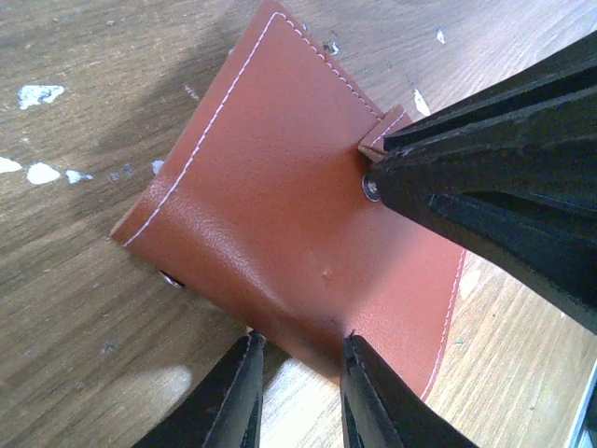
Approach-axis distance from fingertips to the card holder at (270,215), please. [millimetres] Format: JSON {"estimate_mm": 7}
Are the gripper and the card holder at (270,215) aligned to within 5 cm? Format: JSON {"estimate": true}
